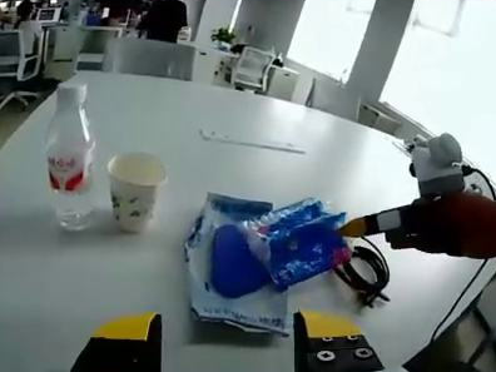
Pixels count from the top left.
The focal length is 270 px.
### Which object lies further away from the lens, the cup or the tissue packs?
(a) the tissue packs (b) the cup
a

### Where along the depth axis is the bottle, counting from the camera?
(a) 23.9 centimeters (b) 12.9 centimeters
a

